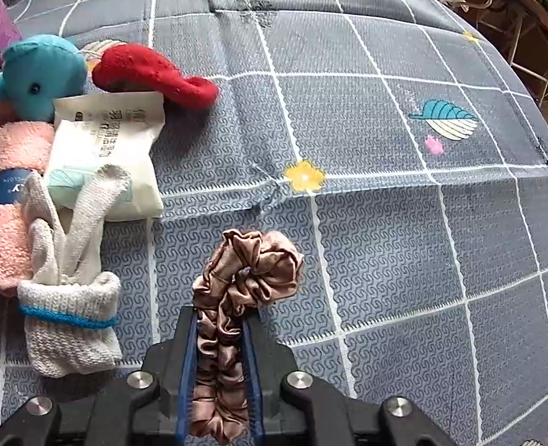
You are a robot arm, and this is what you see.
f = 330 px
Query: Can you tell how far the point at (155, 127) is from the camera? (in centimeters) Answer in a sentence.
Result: The point at (155, 127) is at a depth of 20.5cm.
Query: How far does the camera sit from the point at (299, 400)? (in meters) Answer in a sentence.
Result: The depth of the point at (299, 400) is 0.074m.
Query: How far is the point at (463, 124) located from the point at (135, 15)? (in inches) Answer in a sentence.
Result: The point at (135, 15) lies at a distance from the point at (463, 124) of about 13.7in.
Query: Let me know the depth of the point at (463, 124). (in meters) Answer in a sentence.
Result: Seen from the camera, the point at (463, 124) lies at a depth of 0.269m.
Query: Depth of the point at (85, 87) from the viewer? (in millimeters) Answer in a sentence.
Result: Seen from the camera, the point at (85, 87) lies at a depth of 223mm.
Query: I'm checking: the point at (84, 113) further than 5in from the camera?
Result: yep
